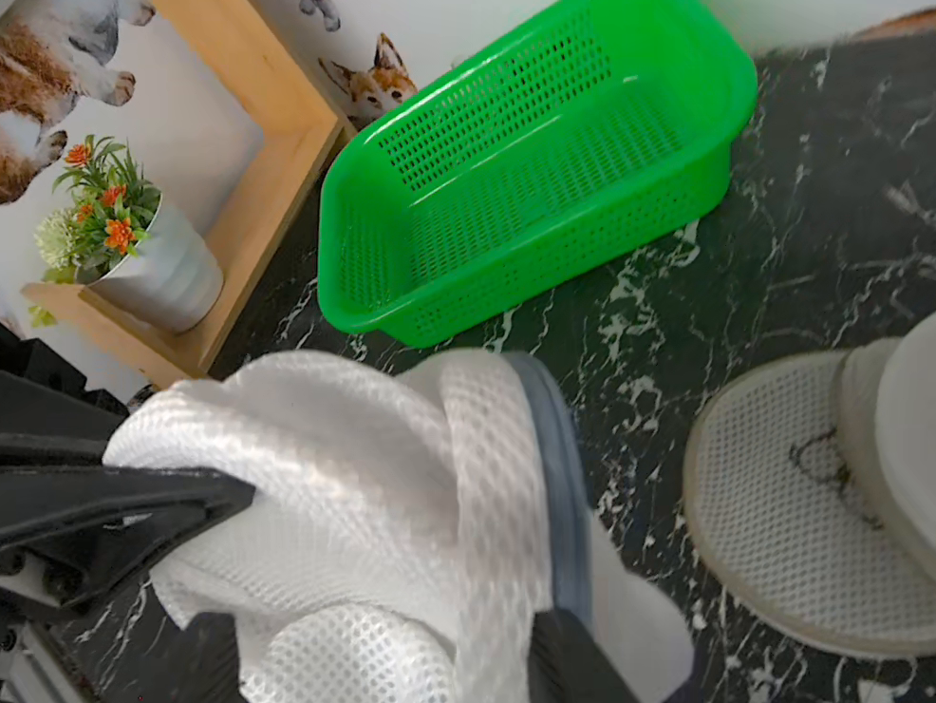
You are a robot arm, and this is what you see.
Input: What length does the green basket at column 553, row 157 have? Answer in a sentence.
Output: The physical length of the green basket at column 553, row 157 comes to roughly 0.382 m.
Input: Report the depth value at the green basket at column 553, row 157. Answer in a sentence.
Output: Measured from the camera, the green basket at column 553, row 157 is 0.649 m away.
